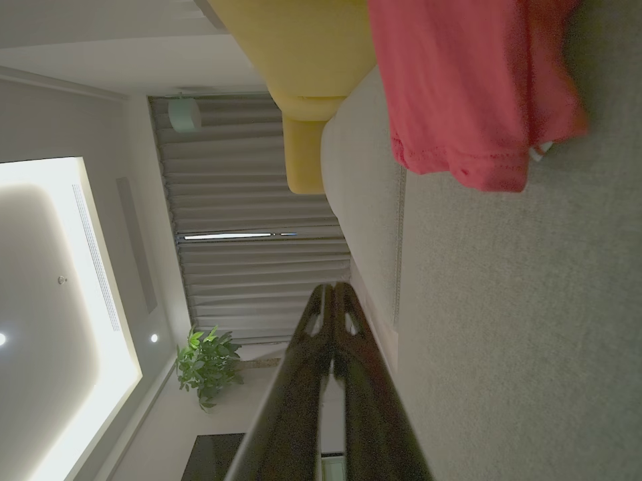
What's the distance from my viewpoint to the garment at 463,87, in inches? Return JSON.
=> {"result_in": 6.0}
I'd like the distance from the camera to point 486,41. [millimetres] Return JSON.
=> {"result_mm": 136}
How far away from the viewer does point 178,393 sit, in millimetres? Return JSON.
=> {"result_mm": 3479}
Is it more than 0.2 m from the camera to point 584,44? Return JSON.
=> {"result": false}
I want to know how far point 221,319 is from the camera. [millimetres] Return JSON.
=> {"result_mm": 4173}
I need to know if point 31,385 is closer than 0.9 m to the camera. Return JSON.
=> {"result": false}
